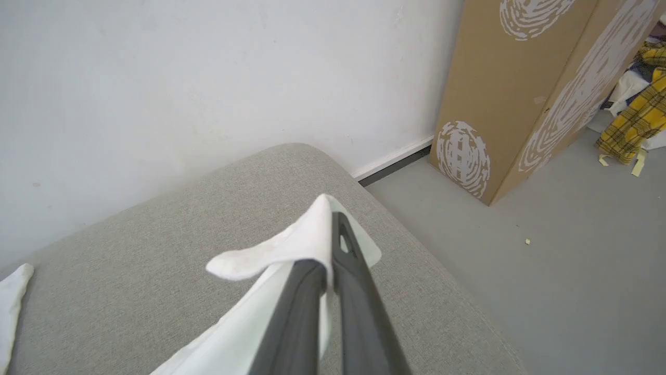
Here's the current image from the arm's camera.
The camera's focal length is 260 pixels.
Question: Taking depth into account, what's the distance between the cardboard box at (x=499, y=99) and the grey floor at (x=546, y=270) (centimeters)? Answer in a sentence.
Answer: The cardboard box at (x=499, y=99) and the grey floor at (x=546, y=270) sit about 41.4 cm from each other.

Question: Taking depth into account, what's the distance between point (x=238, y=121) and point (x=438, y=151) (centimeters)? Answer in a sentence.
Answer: Point (x=238, y=121) and point (x=438, y=151) sit about 60.5 cm from each other.

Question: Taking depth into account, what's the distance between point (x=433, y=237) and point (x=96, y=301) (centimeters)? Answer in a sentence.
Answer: Point (x=433, y=237) and point (x=96, y=301) sit about 67.6 cm from each other.

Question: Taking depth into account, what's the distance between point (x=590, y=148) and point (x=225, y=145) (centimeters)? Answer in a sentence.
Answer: Point (x=590, y=148) and point (x=225, y=145) sit about 110.5 cm from each other.

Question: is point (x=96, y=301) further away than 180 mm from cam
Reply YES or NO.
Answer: YES

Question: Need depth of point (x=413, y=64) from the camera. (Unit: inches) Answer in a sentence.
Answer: The distance from the camera to point (x=413, y=64) is 25.5 in.

